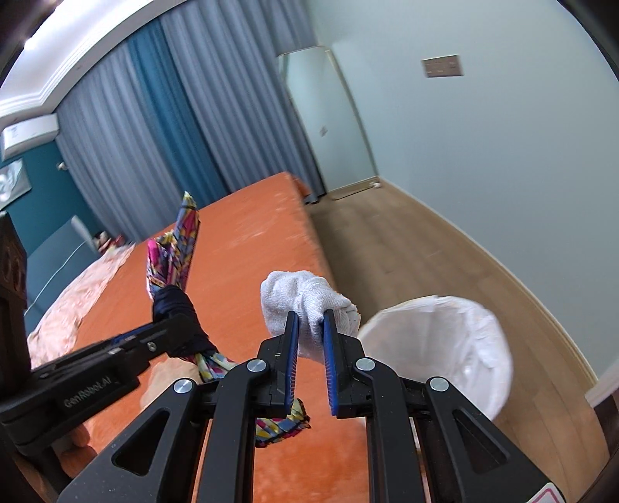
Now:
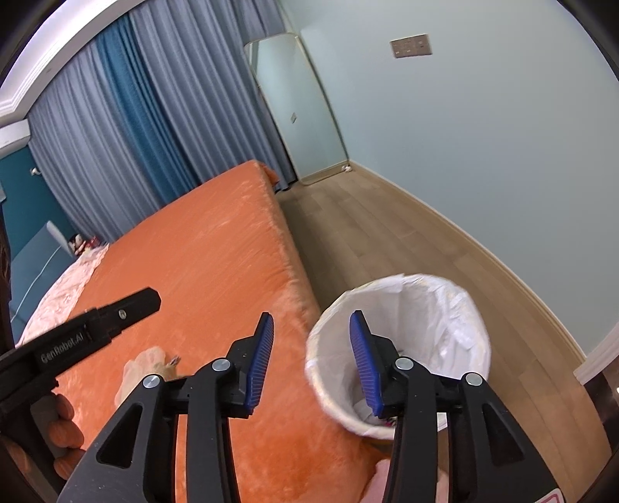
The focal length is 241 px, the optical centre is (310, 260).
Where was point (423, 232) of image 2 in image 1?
[449, 252]
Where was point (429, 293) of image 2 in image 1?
[458, 314]
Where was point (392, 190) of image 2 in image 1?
[420, 208]
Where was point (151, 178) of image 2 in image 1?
[180, 182]
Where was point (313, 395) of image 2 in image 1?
hidden
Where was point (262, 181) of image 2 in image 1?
[296, 194]
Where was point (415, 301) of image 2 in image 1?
[445, 321]
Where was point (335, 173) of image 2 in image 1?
[364, 189]
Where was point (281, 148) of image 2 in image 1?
[311, 161]
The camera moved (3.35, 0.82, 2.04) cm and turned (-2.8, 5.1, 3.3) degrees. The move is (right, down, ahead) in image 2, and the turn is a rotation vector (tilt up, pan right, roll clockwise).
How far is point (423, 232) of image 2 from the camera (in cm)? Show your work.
Same point in image 1: (449, 252)
Lens distortion: too large to triangulate
Estimated depth ≈ 115.6 cm
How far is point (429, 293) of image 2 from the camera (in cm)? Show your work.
Same point in image 1: (458, 314)
Lens distortion: too large to triangulate
Estimated depth ≈ 34.3 cm
